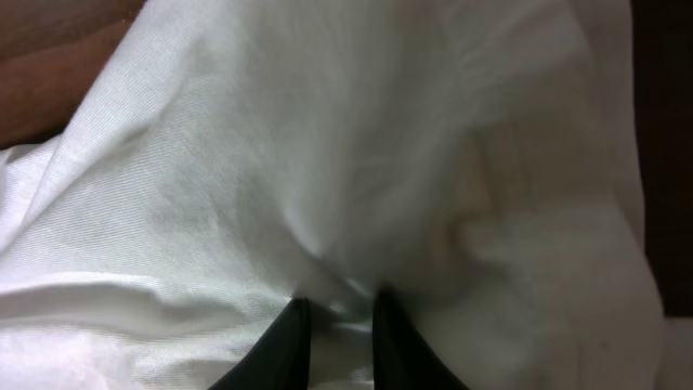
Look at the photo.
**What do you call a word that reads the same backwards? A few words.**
A palindrome

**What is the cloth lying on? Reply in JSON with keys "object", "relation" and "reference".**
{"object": "cloth", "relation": "on", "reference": "dark brown surface"}

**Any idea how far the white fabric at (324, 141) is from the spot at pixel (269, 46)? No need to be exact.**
Approx. 1 in

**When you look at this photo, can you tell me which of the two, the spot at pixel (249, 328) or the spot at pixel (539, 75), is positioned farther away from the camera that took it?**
The spot at pixel (249, 328)

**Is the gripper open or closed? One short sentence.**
The gripper is open, with a gap between its two fingertips.

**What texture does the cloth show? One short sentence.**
It has fine ribbed lines and soft wrinkles.

